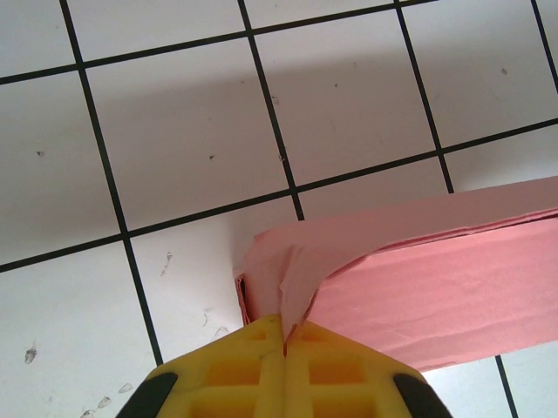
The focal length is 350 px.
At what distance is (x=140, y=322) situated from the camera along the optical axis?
0.192 meters

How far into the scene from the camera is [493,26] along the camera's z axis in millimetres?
232

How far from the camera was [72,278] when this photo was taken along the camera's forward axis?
0.188 m

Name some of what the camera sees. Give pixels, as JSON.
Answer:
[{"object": "paper box", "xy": [436, 287]}]

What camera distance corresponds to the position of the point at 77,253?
18.9 centimetres

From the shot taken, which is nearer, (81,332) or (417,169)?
(81,332)

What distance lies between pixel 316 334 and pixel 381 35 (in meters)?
0.208

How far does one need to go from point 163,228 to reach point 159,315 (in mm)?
49

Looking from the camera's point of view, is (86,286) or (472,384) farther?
(472,384)

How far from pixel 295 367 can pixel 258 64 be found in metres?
0.186

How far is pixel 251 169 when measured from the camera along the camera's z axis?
0.672 feet

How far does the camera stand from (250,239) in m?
0.202

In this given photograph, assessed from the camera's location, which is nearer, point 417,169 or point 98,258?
point 98,258

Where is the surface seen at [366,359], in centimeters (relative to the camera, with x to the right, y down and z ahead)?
(1.8, 3.0, 6.9)

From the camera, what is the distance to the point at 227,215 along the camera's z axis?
0.201 m

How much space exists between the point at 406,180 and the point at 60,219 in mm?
205

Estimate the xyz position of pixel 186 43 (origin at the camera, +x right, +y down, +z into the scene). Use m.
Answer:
(-0.054, -0.100, 0.204)

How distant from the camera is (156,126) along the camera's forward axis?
0.199m
